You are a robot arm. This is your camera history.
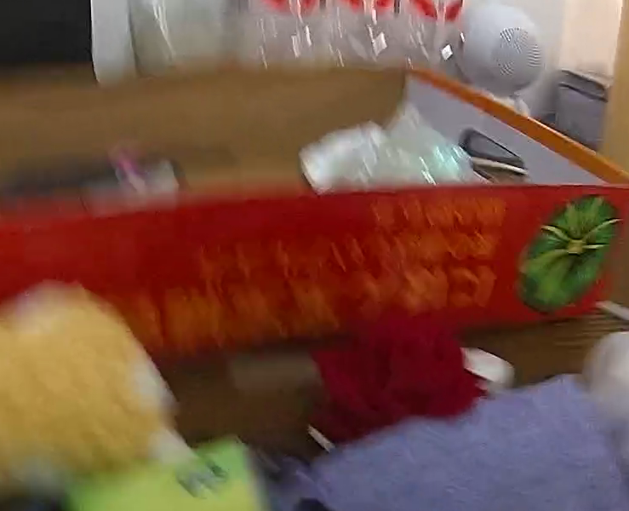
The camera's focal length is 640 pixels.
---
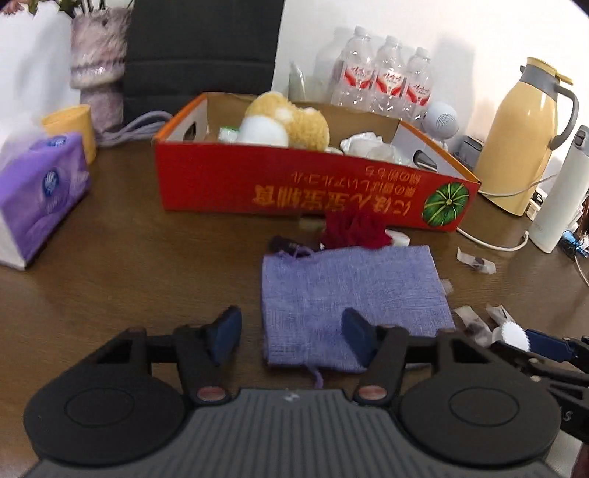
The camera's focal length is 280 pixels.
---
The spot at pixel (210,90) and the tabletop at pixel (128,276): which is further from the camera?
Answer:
The spot at pixel (210,90) sits farther back.
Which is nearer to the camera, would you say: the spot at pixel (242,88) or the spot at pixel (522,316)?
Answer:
the spot at pixel (522,316)
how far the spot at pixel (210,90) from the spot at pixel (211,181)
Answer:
They're about 9.8 in apart.
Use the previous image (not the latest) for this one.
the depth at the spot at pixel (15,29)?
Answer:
Around 14.0 in.
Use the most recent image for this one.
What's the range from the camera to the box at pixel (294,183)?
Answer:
About 9.1 in.
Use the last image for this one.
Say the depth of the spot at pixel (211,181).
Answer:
It's 8.7 in away.
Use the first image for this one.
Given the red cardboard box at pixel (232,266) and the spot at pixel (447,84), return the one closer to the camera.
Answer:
Looks like the red cardboard box at pixel (232,266).
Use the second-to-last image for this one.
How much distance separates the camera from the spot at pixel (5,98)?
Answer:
14.1 in.
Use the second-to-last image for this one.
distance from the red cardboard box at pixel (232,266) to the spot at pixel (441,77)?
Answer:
Straight line: 10.8 in.
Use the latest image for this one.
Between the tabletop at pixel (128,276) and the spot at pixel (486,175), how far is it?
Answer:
The distance is about 22.4 in.
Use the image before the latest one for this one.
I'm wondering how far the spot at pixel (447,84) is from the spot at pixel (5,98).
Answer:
It's about 11.3 in.
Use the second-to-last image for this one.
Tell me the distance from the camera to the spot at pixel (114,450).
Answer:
I'd estimate 6.1 in.
